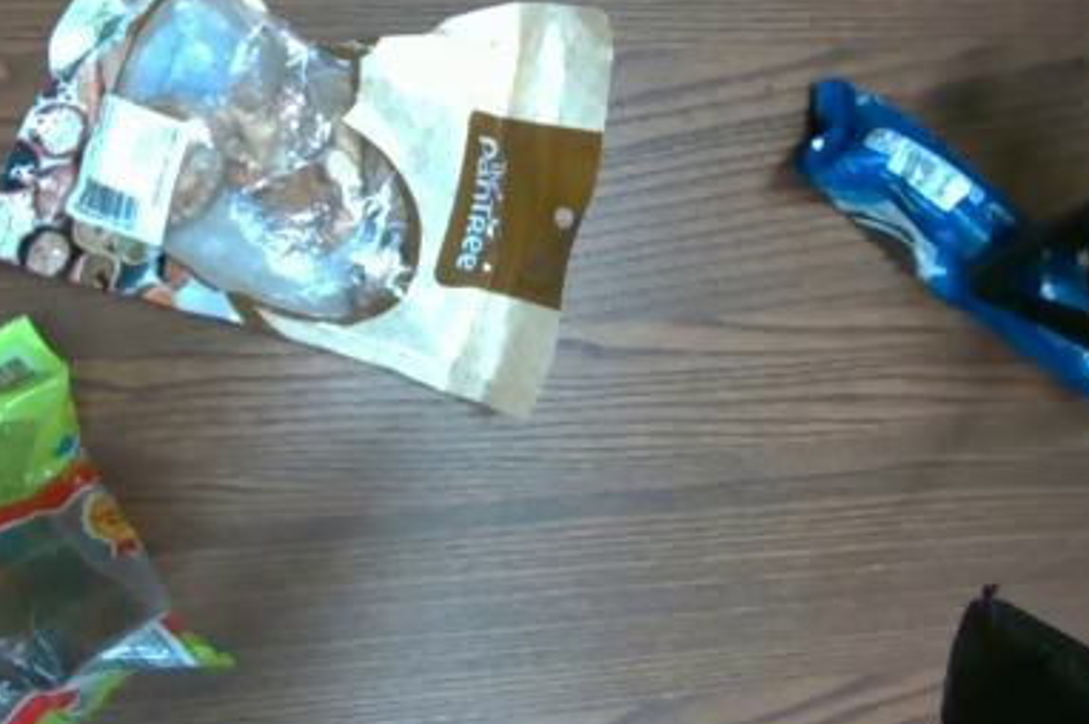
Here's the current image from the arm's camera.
> To grasp the white barcode label @ (124, 175), what opening width is needed? Use cm. Leave out the unit.
3.4
> How far apart, point to point, are the snack bag @ (326, 195) and the white barcode label @ (124, 175)? Use cm. Leave out the unit.
7.5
> At what distance from the camera does the snack bag @ (326, 195) appear? Use cm. Leave out the unit.
35.6
